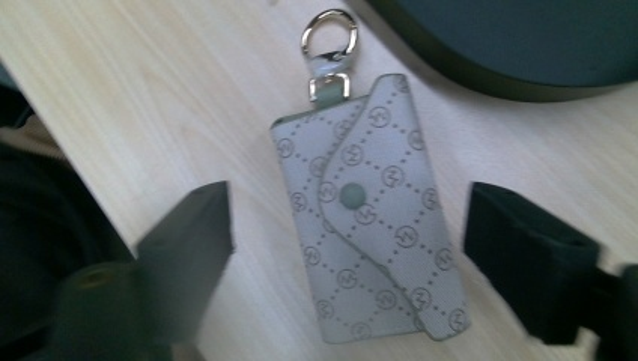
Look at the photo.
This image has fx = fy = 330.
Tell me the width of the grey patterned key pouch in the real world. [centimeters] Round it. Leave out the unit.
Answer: 6
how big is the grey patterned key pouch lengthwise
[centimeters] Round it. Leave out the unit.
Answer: 10
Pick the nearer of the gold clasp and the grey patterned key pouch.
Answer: grey patterned key pouch
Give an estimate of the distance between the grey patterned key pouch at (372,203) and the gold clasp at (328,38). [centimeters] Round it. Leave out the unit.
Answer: 8
